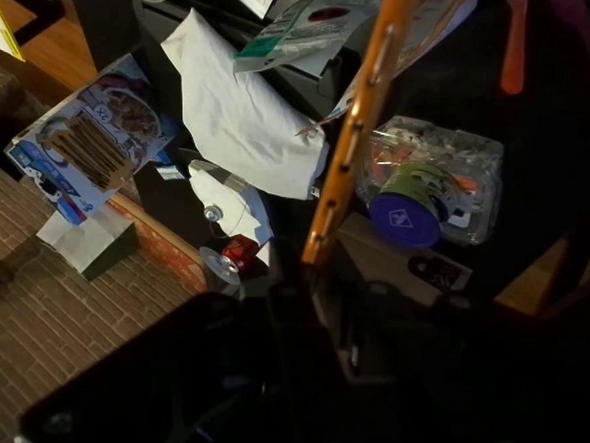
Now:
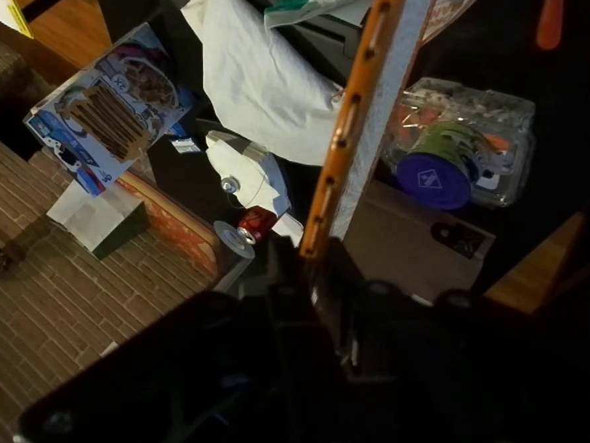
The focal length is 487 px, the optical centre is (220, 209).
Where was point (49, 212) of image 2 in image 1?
[39, 233]
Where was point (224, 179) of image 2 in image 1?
[207, 207]
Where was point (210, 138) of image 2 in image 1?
[192, 167]
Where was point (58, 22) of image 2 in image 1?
[51, 44]
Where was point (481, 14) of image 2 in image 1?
[447, 58]
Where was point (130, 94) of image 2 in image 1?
[112, 124]
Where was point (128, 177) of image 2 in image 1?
[119, 198]
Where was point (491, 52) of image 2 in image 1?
[459, 94]
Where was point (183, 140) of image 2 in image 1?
[167, 167]
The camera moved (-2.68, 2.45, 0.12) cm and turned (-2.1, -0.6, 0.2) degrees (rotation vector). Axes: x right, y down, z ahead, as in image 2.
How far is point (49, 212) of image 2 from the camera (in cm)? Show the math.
In image 1: (39, 233)
Lens distortion: small
Without the rotation = (39, 233) rotated by (2.1, 0.6, -0.2) degrees = (45, 216)
Disparity in x = 45 - 49 = -4 px, too small to triangulate
Depth ≈ 310.1 cm
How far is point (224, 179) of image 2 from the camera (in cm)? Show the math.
In image 1: (207, 207)
Lens distortion: small
Without the rotation = (207, 207) rotated by (2.1, 0.6, -0.2) degrees = (212, 189)
Disparity in x = 212 - 224 = -12 px
Pixels from centre = 212 - 220 = -8 px
Depth = (focal length × move right - pixels from centre × move ahead) / disparity = (487 × (-2.68) - (-8) × 0.12) / (-12) = (-1305.16 - (-0.96)) / (-12) = -1304.2 / (-12) = 108.7 cm
